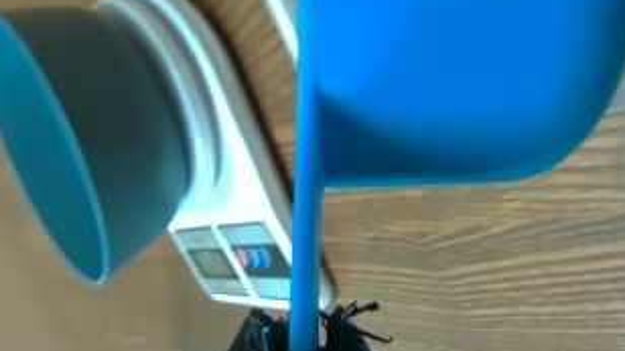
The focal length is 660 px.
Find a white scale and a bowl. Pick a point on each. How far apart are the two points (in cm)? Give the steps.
White scale: pixel (232, 218), depth: about 39.6 cm
Bowl: pixel (74, 90), depth: about 31.4 cm
Offset across the image: about 9.9 cm
Depth offset = 39.6 - 31.4 = 8.2 cm
Straight-line distance = sqrt(offset across the image^2 + depth offset^2) = sqrt(9.9^2 + 8.2^2) = 12.9 cm
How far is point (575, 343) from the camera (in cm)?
25.3
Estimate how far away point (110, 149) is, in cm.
32.0
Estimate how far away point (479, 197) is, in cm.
26.6
